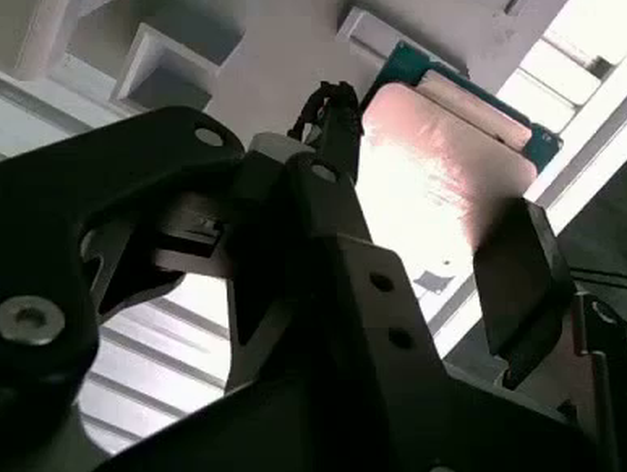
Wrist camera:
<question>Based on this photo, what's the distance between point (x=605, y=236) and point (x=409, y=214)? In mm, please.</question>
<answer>The actual distance between point (x=605, y=236) and point (x=409, y=214) is close to 1179 millimetres.</answer>
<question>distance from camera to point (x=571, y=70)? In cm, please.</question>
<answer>Looking through the camera, point (x=571, y=70) is about 20.6 centimetres away.</answer>
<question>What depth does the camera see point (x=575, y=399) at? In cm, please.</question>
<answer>From the lens, point (x=575, y=399) is about 9.7 centimetres away.</answer>
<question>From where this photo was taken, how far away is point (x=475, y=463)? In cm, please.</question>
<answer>The depth of point (x=475, y=463) is 6.8 centimetres.</answer>
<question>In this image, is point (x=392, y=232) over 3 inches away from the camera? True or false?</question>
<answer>true</answer>
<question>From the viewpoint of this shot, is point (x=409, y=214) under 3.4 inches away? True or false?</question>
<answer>false</answer>
